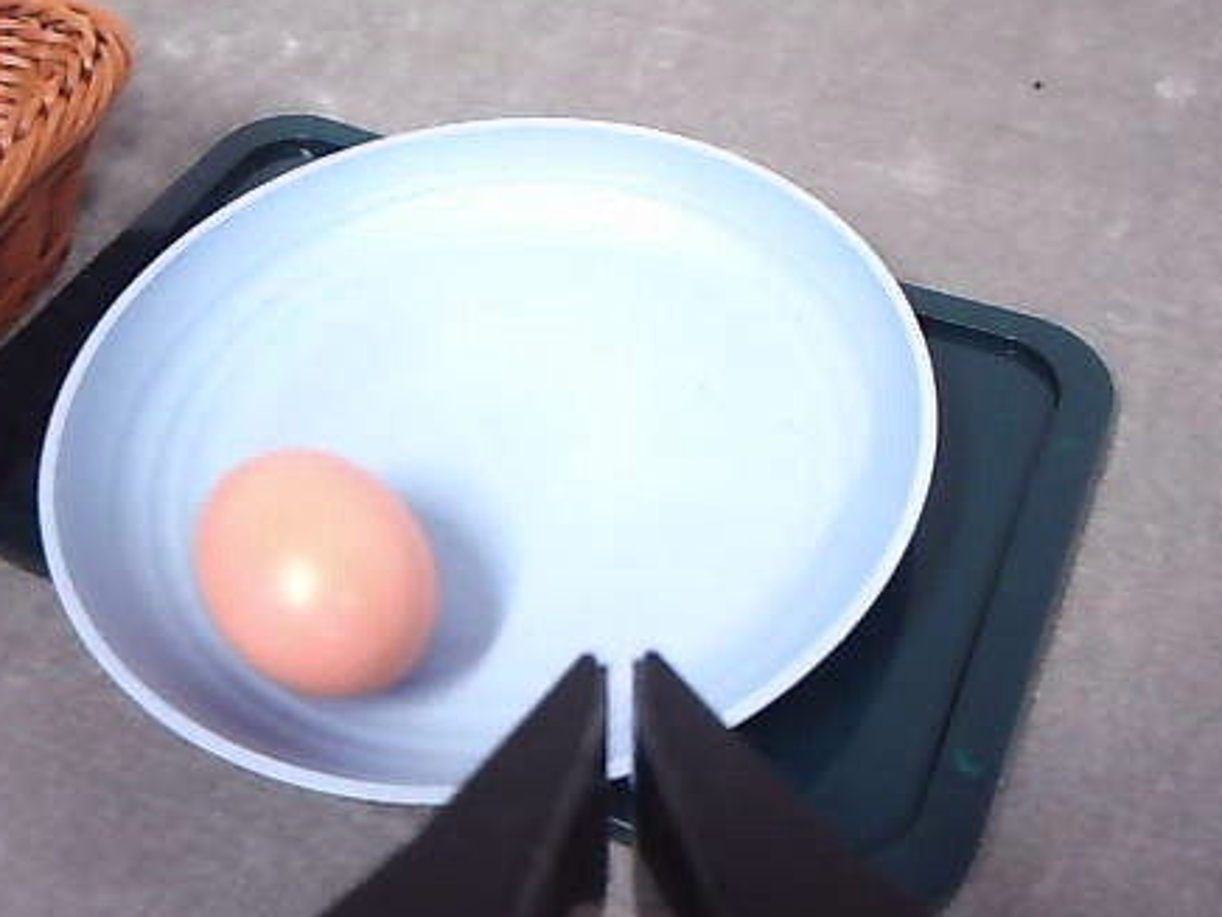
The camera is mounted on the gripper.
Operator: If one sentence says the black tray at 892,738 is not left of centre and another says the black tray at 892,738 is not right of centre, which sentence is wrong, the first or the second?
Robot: The second
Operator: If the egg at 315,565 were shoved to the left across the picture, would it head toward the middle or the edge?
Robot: The edge
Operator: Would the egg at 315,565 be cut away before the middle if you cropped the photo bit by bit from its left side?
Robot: Yes
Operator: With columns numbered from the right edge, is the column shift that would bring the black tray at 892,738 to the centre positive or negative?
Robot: Positive
